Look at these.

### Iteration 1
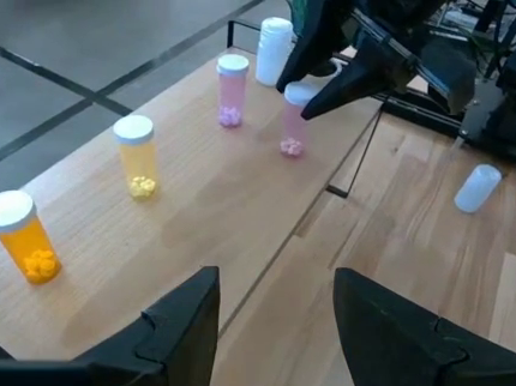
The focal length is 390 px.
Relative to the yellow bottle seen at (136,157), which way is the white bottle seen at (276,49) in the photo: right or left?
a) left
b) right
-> b
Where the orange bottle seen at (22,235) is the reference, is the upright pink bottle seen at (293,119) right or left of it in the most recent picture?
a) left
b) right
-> b
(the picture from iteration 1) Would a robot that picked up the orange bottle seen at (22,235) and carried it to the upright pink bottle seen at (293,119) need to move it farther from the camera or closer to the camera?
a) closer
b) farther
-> b

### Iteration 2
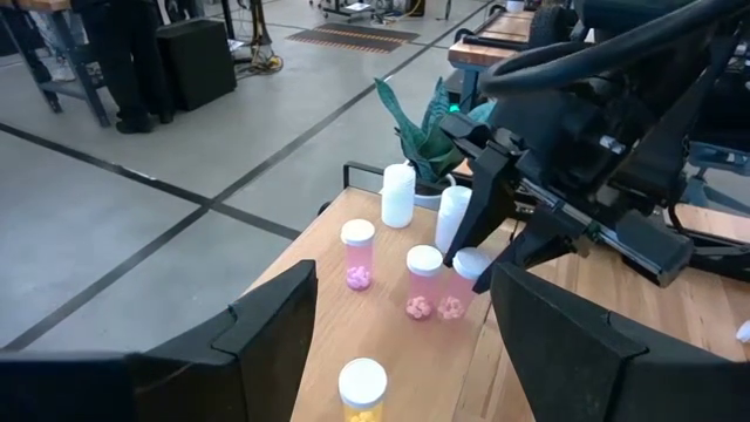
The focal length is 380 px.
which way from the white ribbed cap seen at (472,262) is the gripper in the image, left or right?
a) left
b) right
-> a
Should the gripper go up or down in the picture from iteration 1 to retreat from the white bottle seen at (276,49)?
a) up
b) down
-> b
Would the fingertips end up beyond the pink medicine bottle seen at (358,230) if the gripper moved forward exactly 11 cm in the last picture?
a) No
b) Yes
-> a
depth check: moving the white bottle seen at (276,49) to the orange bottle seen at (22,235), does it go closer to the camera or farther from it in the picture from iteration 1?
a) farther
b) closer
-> b
